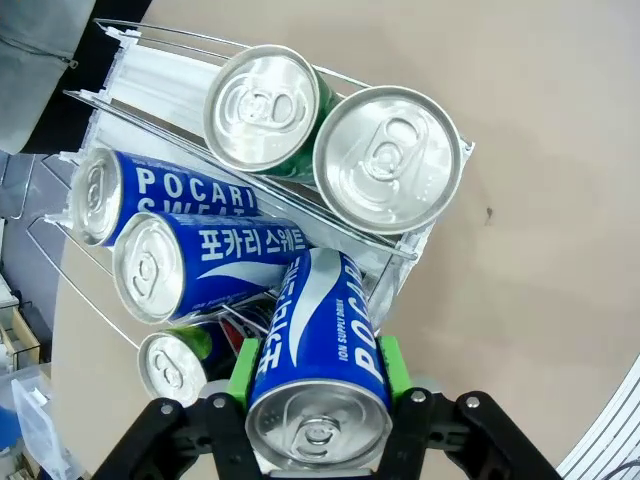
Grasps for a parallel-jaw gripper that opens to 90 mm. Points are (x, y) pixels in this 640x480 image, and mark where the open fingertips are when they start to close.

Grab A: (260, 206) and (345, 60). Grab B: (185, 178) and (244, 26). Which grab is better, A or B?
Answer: A

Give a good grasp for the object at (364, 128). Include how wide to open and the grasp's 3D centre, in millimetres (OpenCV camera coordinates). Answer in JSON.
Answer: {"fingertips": [[309, 208], [366, 78]], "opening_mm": 63, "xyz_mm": [7, -43, 152]}

